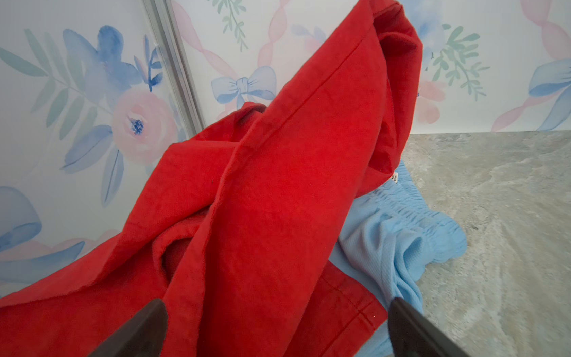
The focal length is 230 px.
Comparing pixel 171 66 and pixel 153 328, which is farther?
pixel 171 66

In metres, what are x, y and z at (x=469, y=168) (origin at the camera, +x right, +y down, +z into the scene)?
(0.259, -0.013, 0.331)

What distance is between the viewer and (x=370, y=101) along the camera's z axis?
16.4 centimetres

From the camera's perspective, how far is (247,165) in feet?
0.470

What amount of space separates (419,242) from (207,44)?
0.460 meters

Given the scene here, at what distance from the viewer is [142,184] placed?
389 millimetres

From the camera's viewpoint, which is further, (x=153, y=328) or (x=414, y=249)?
(x=414, y=249)

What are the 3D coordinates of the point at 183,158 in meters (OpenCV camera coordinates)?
(-0.084, -0.015, 0.185)

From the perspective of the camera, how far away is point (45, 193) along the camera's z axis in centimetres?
25.4

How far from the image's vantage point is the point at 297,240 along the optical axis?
5.48 inches

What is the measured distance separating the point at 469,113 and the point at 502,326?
372mm

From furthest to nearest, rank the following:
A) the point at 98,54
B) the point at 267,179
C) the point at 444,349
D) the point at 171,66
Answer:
the point at 171,66, the point at 98,54, the point at 267,179, the point at 444,349

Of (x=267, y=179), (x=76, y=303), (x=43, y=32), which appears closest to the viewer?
(x=267, y=179)

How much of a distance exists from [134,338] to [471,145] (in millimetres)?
472

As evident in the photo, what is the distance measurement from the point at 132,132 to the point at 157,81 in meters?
0.113

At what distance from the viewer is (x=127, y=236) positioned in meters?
0.156

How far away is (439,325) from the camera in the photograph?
0.181 meters

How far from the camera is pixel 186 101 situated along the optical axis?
1.553 feet

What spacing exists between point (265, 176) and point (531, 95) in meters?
0.514

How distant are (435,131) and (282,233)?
17.43 inches

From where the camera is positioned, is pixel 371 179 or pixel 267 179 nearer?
pixel 267 179

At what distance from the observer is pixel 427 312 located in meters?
0.189

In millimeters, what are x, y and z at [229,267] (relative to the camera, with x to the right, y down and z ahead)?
(-34, 50, 137)
